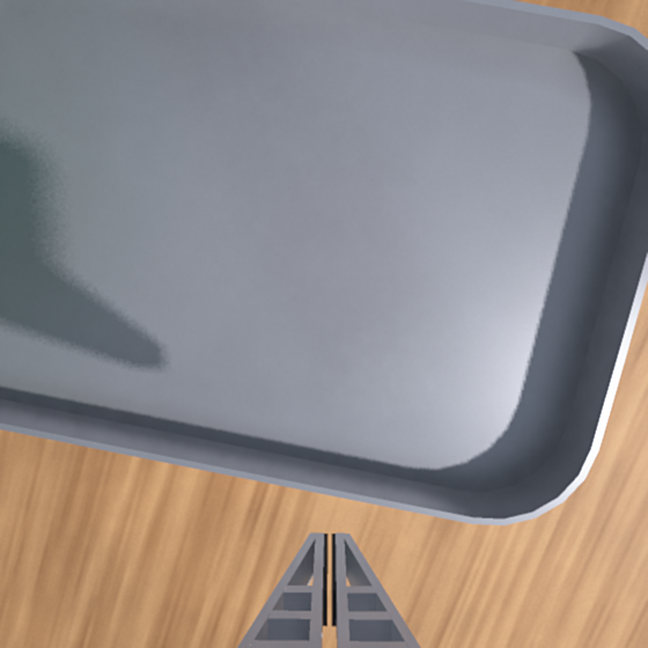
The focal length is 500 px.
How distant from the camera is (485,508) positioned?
0.684 feet

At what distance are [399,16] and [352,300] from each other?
11.1 centimetres

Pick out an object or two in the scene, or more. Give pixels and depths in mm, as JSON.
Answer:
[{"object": "tray", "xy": [324, 241], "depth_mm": 210}]

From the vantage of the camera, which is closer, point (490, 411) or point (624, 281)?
point (624, 281)

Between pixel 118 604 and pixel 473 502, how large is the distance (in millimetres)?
177

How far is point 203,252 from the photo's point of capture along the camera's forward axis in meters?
0.214

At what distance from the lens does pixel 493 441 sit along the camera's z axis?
22.0 centimetres

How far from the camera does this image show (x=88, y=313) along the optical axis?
220 millimetres

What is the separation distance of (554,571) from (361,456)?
10.4cm

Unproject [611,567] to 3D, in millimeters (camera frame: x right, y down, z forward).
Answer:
(130, 110, 229)

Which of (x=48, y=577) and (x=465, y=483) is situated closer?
(x=465, y=483)

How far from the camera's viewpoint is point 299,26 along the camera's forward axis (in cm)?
19.8

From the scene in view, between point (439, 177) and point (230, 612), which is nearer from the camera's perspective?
point (439, 177)

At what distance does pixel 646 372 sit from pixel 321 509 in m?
0.154

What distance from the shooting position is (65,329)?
222 mm

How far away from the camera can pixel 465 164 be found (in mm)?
203

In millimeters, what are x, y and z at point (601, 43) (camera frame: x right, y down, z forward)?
(100, -102, 183)

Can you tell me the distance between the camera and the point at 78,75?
206 millimetres
